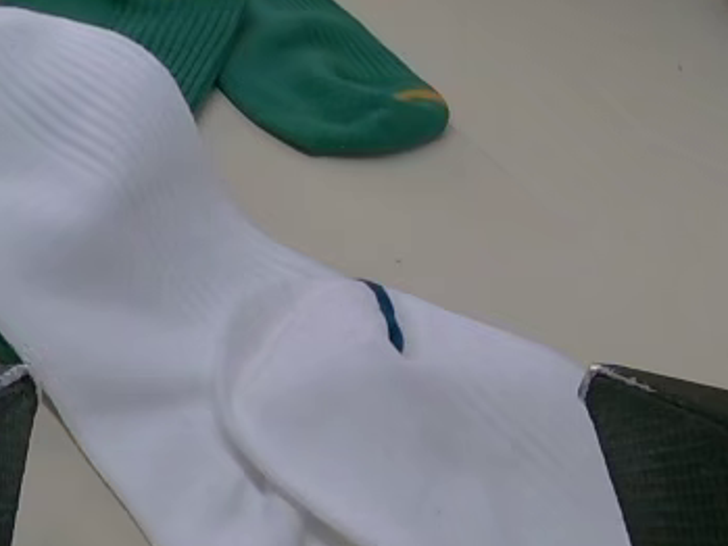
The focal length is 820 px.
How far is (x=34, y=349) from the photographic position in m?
0.174

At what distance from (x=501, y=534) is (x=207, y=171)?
11.9 cm

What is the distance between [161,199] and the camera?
0.203 metres

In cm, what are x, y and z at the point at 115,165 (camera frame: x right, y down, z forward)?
(-6.0, -2.6, 19.4)

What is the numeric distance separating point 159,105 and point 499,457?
12.1cm

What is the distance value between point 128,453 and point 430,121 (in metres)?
0.173

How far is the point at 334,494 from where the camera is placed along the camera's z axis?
0.173m

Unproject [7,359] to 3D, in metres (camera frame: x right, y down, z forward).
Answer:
(-0.078, 0.019, 0.171)

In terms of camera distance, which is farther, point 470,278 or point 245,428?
point 470,278

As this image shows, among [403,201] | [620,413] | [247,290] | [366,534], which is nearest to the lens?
[620,413]

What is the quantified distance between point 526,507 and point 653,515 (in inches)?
4.08

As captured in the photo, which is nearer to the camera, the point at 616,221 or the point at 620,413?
the point at 620,413

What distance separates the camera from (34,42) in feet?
0.672

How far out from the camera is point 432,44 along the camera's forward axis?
359mm

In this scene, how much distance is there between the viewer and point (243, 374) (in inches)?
7.54

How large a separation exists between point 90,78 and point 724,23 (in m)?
0.425

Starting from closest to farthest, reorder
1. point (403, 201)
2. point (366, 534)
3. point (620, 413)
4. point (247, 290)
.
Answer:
1. point (620, 413)
2. point (366, 534)
3. point (247, 290)
4. point (403, 201)

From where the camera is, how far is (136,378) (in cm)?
18.0

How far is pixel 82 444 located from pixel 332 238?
10.3 centimetres

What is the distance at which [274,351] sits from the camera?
19.9 centimetres

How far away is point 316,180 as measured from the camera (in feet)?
0.855

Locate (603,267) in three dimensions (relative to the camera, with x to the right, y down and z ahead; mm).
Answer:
(76, -1, 277)

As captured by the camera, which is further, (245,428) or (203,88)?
(203,88)
